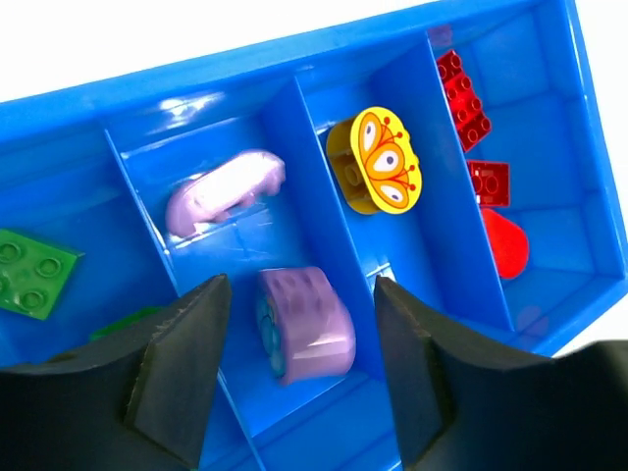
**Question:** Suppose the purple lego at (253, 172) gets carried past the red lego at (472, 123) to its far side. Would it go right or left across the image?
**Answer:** Right

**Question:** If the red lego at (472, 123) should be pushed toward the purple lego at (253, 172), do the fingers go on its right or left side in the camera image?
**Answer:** Right

